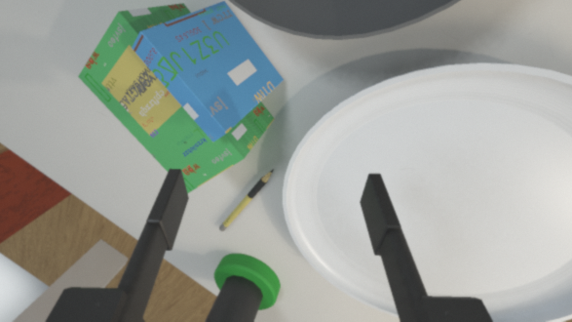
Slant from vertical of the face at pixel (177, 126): 90 degrees
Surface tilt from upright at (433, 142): 90 degrees
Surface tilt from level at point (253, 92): 78 degrees
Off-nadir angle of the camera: 37 degrees
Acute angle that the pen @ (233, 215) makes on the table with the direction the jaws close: 58 degrees
